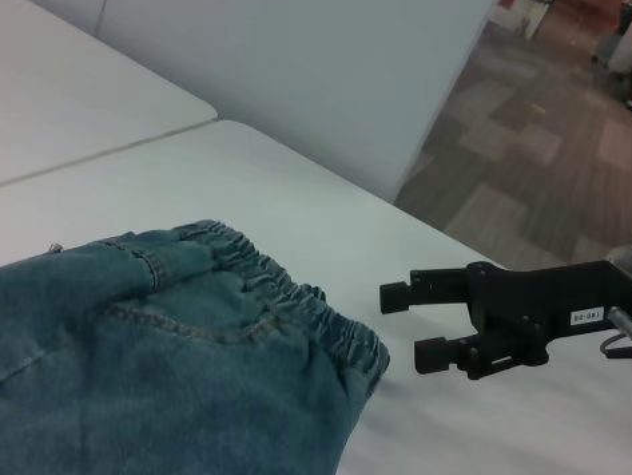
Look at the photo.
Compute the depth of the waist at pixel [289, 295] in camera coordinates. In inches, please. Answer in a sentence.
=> The waist at pixel [289, 295] appears at a camera distance of 18.5 in.
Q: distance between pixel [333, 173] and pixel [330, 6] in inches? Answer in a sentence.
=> As the crow flies, pixel [333, 173] to pixel [330, 6] is 6.4 in.
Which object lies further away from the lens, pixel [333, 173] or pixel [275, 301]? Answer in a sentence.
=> When pixel [333, 173] and pixel [275, 301] are compared by camera distance, the farther is pixel [333, 173].
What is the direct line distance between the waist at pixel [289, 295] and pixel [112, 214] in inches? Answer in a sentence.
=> Taking depth into account, the waist at pixel [289, 295] and pixel [112, 214] are 6.3 in apart.
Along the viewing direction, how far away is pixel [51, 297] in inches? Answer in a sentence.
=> From the viewpoint of this photo, pixel [51, 297] is 14.7 in away.
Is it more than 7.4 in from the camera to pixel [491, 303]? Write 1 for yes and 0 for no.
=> 1
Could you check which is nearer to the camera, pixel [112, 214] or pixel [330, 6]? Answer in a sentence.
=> Of pixel [112, 214] and pixel [330, 6], the one in front from the camera's view is pixel [112, 214].
